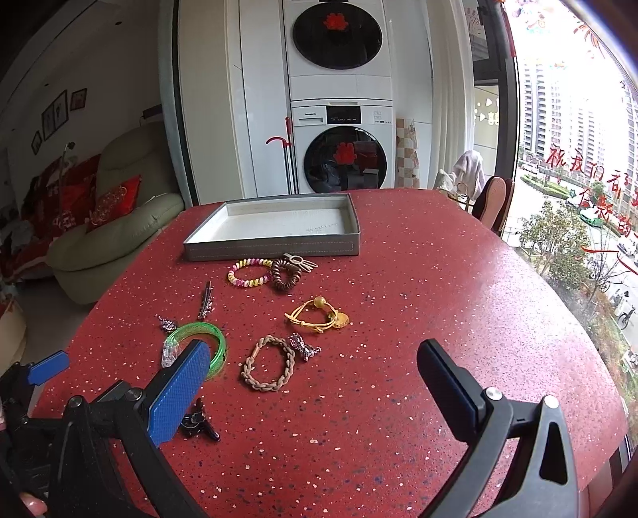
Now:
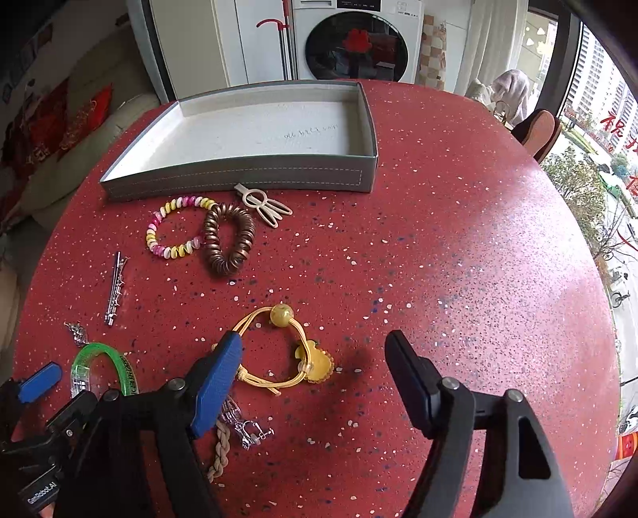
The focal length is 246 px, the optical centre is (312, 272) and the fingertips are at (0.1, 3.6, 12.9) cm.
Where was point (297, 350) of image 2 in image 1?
[329, 315]
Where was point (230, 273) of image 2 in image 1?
[288, 290]
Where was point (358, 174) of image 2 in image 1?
[351, 244]
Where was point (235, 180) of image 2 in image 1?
[281, 251]
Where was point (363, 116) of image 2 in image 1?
[352, 216]
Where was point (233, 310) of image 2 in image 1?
[292, 305]
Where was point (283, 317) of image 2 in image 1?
[321, 302]
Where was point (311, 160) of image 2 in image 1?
[322, 238]
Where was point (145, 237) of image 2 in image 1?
[226, 277]
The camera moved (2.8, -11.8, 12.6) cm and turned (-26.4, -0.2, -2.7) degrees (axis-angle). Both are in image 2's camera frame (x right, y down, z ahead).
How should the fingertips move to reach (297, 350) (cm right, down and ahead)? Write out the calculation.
In image 1: (329, 315)
Lens distortion: small
Corrected for the turn = (329, 315) rotated by (26.4, 0.2, 2.7) degrees = (331, 200)
Parallax in y = 200 - 350 = -150 px
Pixels from centre = 200 - 272 = -72 px
Depth = (focal length × move down - pixels from centre × move ahead) / parallax = (246 × (-11.8) - (-72) × 12.6) / (-150) = (-2902.8 - (-907.2)) / (-150) = -1995.6 / (-150) = 13.3 cm
Right of the camera = (x - centre x) × depth / focal length = (297 - 312) × 13.3 / 246 = -0.8 cm
Down from the camera = (y - centre y) × depth / focal length = (350 - 272) × 13.3 / 246 = 4.2 cm
From the fingertips = (right, down, depth) - fingertips = (-0.8, 4.2, 13.3) - (0.1, 3.6, 12.9) = (-0.9, 0.6, 0.4) cm
Between the fingers? yes
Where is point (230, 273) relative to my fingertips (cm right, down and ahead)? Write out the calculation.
In image 1: (288, 290)
Lens distortion: small
Corrected for the turn = (288, 290) rotated by (26.4, 0.2, 2.7) degrees = (289, 170)
Parallax in y = 170 - 273 = -103 px
Pixels from centre = 170 - 272 = -102 px
Depth = (focal length × move down - pixels from centre × move ahead) / parallax = (246 × (-11.8) - (-102) × 12.6) / (-103) = (-2902.8 - (-1285.2)) / (-103) = -1617.6 / (-103) = 15.7 cm
Right of the camera ≈ -5.4 cm
Down from the camera ≈ 0.1 cm
From the fingertips = (right, down, depth) - fingertips = (-5.4, 0.1, 15.7) - (0.1, 3.6, 12.9) = (-5.5, -3.5, 2.8) cm
Between the fingers? no
